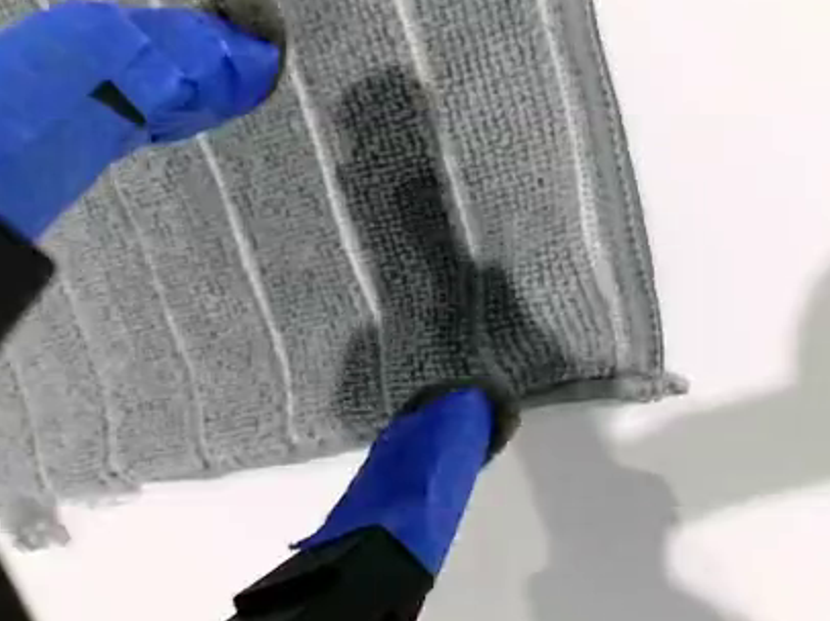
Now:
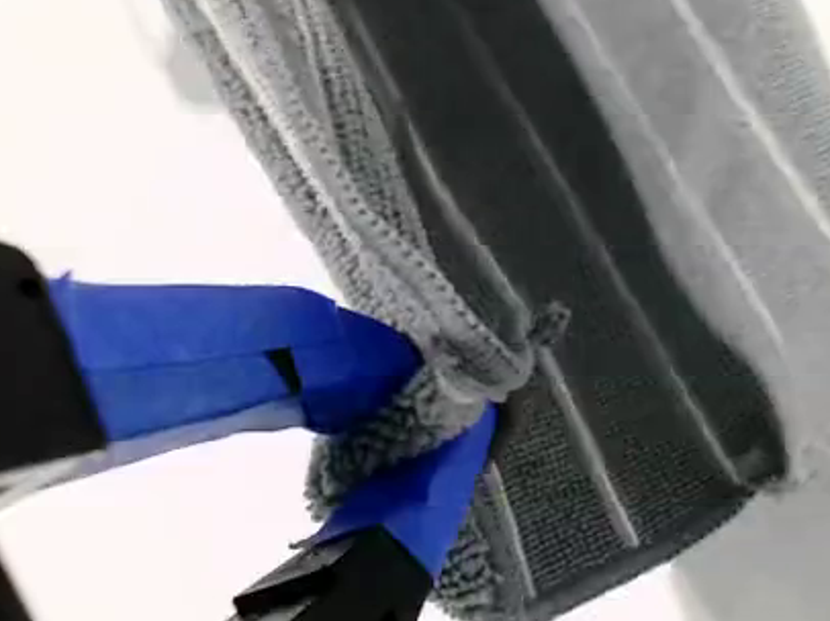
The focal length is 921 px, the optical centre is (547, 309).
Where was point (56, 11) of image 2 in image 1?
out of view
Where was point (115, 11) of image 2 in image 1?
out of view
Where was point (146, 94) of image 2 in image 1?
out of view
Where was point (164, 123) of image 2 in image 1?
out of view
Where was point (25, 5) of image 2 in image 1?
out of view
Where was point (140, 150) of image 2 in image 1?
out of view
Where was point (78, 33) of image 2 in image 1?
out of view
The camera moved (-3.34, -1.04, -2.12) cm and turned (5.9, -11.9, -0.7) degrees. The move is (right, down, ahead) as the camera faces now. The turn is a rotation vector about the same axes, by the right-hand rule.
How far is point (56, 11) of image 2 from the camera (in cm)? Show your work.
Match in image 1: out of view, so can't triangulate
Estimated depth ≈ 32.7 cm
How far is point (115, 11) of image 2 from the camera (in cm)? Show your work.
Match in image 1: out of view, so can't triangulate
Estimated depth ≈ 31.0 cm
